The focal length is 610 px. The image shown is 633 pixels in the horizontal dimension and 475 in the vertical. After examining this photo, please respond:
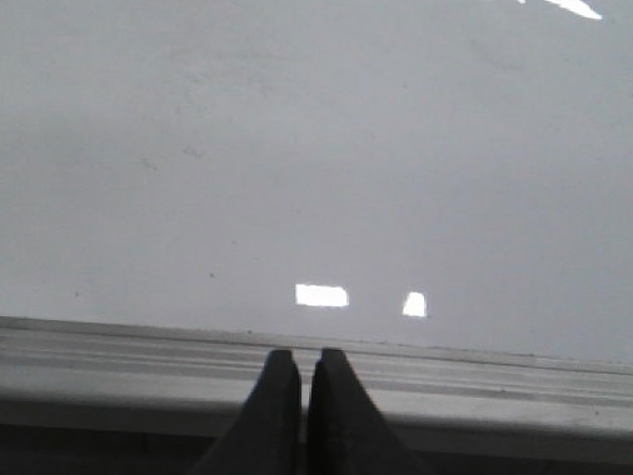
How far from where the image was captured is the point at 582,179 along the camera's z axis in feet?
0.595

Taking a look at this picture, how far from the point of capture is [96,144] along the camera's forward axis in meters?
0.171

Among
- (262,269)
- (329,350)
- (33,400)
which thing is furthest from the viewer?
(262,269)

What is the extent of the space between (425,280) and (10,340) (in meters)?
0.113

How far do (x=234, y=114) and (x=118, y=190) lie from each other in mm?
39

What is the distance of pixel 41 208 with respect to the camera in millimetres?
169

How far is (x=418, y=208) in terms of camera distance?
0.179m

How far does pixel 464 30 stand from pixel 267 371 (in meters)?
0.124

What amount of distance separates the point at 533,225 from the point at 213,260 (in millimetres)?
93

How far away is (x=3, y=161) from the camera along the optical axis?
16.8 centimetres

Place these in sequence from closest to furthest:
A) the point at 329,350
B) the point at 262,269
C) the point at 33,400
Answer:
the point at 329,350 < the point at 33,400 < the point at 262,269

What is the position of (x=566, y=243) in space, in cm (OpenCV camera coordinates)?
(7.2, 0.2, 18.1)

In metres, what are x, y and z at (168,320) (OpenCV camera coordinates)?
(-0.041, 0.023, 0.171)

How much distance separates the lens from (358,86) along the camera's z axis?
0.177 metres

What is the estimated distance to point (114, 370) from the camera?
160 mm

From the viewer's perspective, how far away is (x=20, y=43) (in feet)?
0.556

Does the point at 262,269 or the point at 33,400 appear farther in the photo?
the point at 262,269

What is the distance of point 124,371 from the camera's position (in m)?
0.161

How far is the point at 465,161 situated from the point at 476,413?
0.070 m

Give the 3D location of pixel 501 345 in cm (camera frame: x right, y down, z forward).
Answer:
(5.3, 3.1, 17.9)

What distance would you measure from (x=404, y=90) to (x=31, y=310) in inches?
4.75

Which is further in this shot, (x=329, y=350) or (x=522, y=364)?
(x=522, y=364)
